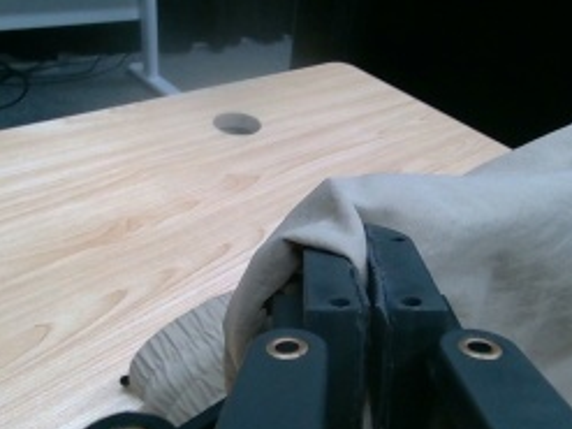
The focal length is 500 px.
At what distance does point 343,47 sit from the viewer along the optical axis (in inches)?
48.24

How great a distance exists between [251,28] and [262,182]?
6.731ft

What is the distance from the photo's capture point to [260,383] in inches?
2.47

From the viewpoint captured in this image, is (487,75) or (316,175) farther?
(487,75)

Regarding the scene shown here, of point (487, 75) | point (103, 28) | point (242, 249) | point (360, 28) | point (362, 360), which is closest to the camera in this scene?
point (362, 360)

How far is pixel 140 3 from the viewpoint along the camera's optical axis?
191.9 cm

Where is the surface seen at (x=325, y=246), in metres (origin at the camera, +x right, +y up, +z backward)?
(0.008, -0.006, -0.098)

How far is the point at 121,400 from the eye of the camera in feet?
0.89

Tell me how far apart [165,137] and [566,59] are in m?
0.69

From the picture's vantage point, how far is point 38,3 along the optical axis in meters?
1.76

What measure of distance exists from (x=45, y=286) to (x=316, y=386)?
0.31 m

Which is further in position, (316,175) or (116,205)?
(316,175)

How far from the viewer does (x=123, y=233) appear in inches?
14.84

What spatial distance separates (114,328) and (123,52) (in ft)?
7.24

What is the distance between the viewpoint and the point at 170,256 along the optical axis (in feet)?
1.20

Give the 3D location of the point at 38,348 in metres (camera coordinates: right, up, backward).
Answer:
(-0.142, -0.077, -0.289)

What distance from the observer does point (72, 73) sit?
203.6 centimetres

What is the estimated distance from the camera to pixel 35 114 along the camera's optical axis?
1751 millimetres

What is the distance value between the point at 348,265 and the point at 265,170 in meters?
0.38

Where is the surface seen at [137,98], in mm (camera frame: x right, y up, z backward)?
(-558, 435, -1942)

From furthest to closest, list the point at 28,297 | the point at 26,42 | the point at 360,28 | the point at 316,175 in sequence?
the point at 26,42, the point at 360,28, the point at 316,175, the point at 28,297

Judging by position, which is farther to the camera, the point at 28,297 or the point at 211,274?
the point at 211,274

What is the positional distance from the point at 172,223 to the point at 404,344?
0.33 metres
